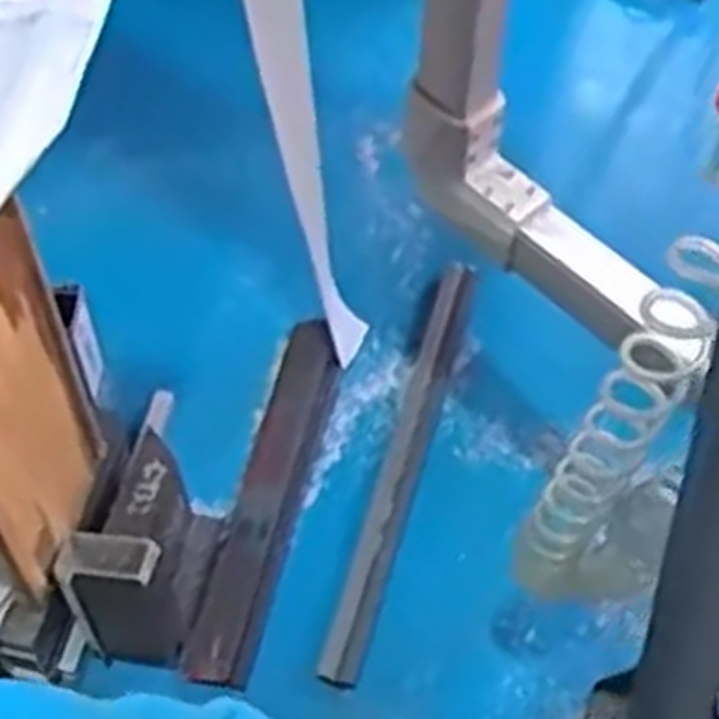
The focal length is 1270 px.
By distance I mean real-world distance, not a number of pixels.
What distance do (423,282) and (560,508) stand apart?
2.482 feet

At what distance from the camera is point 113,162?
193.9 cm

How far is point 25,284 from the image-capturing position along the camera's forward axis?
3.756ft

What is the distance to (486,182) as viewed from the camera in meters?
1.24

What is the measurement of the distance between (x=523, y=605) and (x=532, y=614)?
0.052 ft

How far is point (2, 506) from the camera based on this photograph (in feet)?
3.91

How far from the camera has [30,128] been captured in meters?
0.90

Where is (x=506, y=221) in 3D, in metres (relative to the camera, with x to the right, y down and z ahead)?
(0.140, -0.129, 1.262)

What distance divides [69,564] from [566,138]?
103.2 centimetres

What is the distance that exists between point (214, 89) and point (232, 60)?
5.1cm

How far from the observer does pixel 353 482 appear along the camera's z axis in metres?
1.66

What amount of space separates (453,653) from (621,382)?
65.2 centimetres

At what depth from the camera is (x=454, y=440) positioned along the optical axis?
1701 mm

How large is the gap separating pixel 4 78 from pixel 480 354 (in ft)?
3.19

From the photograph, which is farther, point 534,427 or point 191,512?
point 534,427

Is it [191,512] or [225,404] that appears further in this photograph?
[225,404]

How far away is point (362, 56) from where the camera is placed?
6.885ft

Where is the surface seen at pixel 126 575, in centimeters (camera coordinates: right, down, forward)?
(-25.7, 23.8, 136.9)

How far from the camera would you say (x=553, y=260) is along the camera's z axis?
1259mm

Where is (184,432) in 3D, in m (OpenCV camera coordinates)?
(-0.254, 0.107, 1.824)
